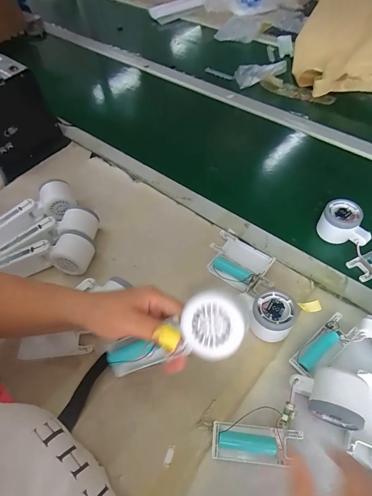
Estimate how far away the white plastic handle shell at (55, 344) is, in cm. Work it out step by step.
Edge pixels: (17, 354), (93, 346)
Physical size ≈ 11.1 cm
Apparent size = √((93 - 17)² + (354 - 346)²) = 76 px
Focal length ≈ 290 px
Distance from the camera = focal length × physical size / apparent size = 290 × 11.1 / 76 = 42.4 cm
